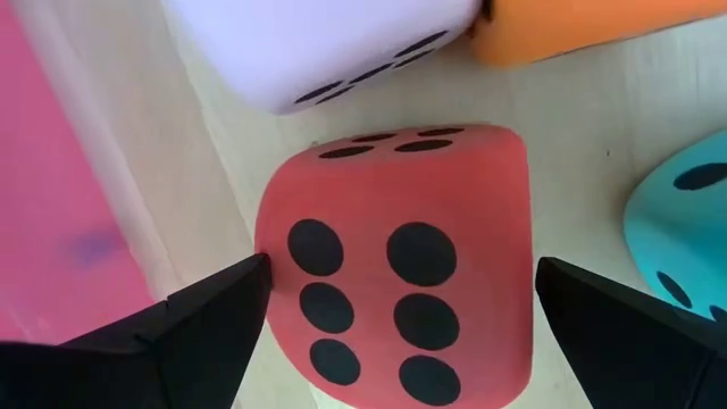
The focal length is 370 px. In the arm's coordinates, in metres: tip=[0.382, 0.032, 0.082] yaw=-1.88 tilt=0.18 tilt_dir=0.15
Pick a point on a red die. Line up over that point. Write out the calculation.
Red die: at (397, 307)
Going straight down, the gripper lands at: (400, 272)
Error right in the picture ~ 0.000 m
Error up in the picture ~ -0.005 m
Picture right, in the arm's axes = (cos(yaw), sin(yaw)) = (cos(-1.88), sin(-1.88)) = (-0.304, -0.953)
Picture up, in the arm's axes = (-sin(yaw), cos(yaw)) = (0.953, -0.304)
Move = error right * picture right + error up * picture up = 0.000 * (-0.304, -0.953) + (-0.005) * (0.953, -0.304) = (-0.005, 0.002) m
Goal = tip + move = (0.382, 0.032) + (-0.005, 0.002) = (0.377, 0.034) m
Length of the move = sqrt((-0.005)**2 + 0.002**2) = 0.005 m
Already lined up (within 0.02 m)? 0.005 < 0.02, so yes
